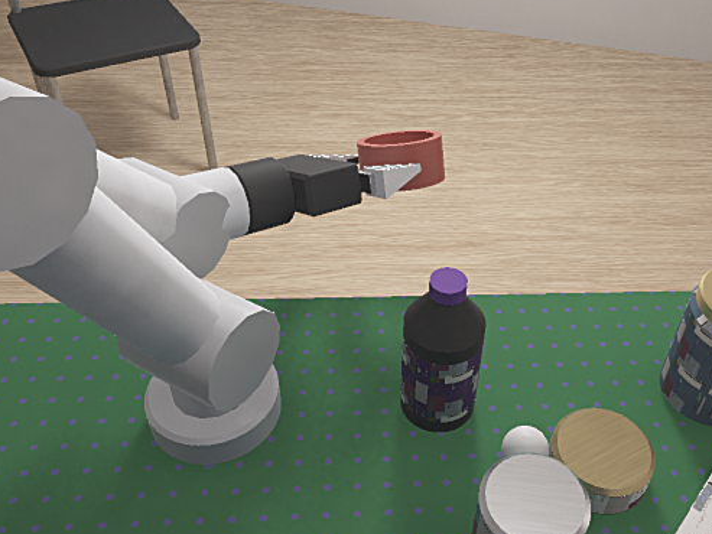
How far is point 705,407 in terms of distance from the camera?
0.620 metres

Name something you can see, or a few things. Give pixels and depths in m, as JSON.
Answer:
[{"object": "bottle", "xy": [441, 354], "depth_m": 0.575}]

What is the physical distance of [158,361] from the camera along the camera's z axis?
57.3 centimetres

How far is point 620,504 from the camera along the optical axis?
1.858ft

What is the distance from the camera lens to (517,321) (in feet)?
2.433

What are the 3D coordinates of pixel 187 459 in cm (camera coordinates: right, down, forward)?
(-13.8, 15.9, 62.3)

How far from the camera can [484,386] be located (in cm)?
68.1

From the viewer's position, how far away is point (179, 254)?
2.027ft

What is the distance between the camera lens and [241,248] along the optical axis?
2.110 metres

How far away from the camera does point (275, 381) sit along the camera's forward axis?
2.129 ft

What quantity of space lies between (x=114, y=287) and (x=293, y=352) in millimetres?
287

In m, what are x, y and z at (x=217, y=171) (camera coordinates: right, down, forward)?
(-0.123, -0.086, 0.666)
